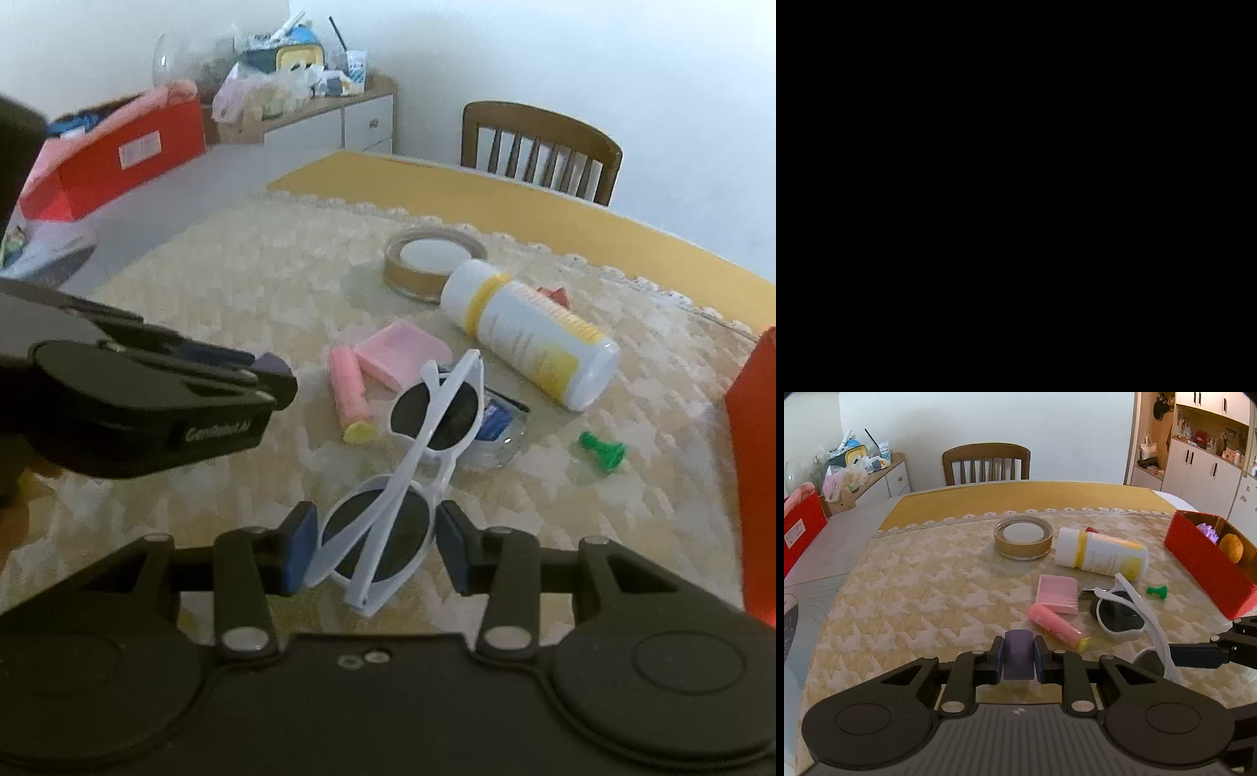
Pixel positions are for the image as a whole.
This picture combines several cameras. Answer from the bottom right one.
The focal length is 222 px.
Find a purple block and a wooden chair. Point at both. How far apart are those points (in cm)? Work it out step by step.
Purple block: pixel (1017, 653), depth ≈ 13.8 cm
Wooden chair: pixel (986, 451), depth ≈ 89.8 cm
Offset across the image ≈ 71.0 cm
Depth offset = 89.8 - 13.8 = 76.0 cm
Distance = √(offset across the image² + depth offset²) = √(71.0² + 76.0²) = 104.0 cm
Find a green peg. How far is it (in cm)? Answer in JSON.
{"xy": [1158, 590], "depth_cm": 22.0}
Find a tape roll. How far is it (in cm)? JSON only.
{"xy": [1024, 536], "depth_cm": 27.0}
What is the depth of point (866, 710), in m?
0.05
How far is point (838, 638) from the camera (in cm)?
18.1
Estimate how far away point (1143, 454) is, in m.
2.19
